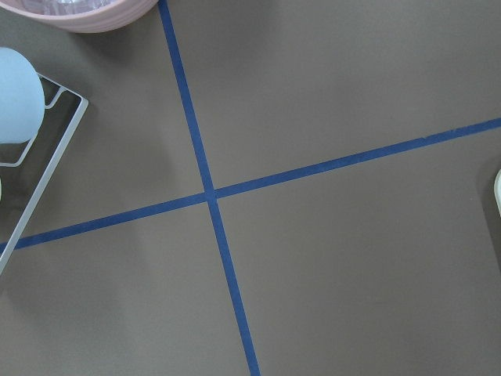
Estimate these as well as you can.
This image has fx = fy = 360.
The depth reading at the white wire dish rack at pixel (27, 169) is 376 millimeters.
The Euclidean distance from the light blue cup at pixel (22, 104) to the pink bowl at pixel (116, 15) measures 106 millimeters.
